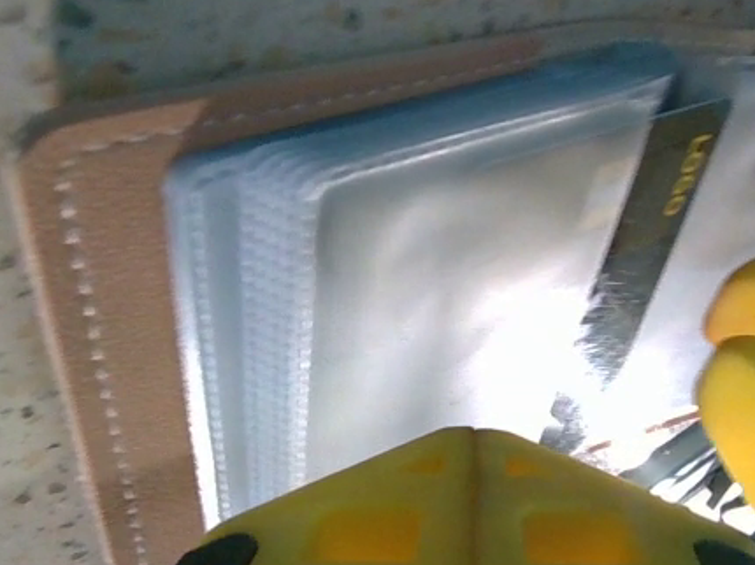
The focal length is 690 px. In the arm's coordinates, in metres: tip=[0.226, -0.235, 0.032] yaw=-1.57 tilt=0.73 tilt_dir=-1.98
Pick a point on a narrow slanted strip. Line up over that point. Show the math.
Narrow slanted strip: pixel (648, 234)
Where the gripper would land: (421, 405)
Gap right in the image: about 0.044 m
Gap up in the image: about 0.010 m
Image right, in the arm's axes = (cos(yaw), sin(yaw)) = (cos(-1.57), sin(-1.57)) = (0.001, -1.000)
Image up, in the arm's axes = (-sin(yaw), cos(yaw)) = (1.000, 0.001)
Move = gap right * image right + gap up * image up = 0.044 * (0.001, -1.000) + 0.010 * (1.000, 0.001) = (0.010, -0.044) m
Target = tip + move = (0.226, -0.235) + (0.010, -0.044) = (0.236, -0.279) m
Length of the move = sqrt(0.010^2 + (-0.044)^2) = 0.045 m
Lined up to begin with (within 0.02 m)? 0.045 >= 0.02, so no
